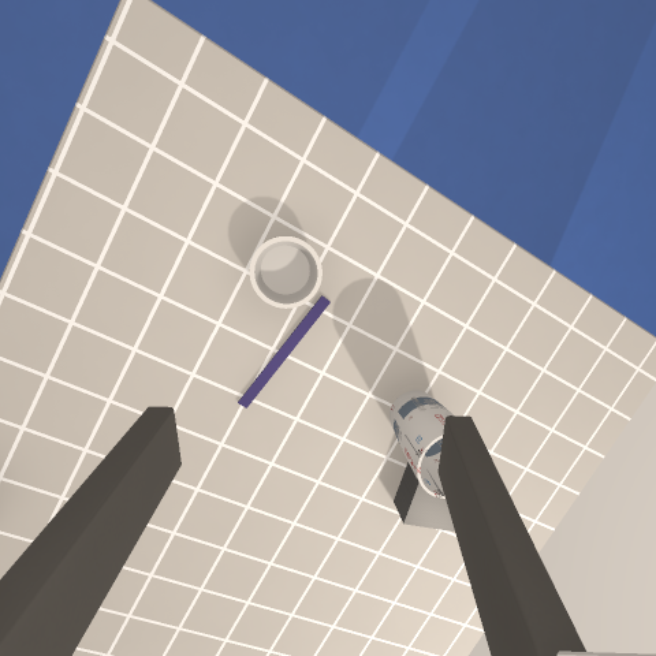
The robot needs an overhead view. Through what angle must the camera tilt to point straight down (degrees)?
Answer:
16 deg
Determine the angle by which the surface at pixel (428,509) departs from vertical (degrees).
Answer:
90 deg
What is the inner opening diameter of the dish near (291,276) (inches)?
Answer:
2 inches
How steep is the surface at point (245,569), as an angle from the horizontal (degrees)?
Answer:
0 deg
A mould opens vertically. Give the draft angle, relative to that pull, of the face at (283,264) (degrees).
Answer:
90 deg
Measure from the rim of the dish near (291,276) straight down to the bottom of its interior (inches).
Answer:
1 inch
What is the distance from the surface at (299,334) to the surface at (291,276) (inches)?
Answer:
2 inches
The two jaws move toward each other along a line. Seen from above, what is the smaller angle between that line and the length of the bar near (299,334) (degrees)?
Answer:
53 deg
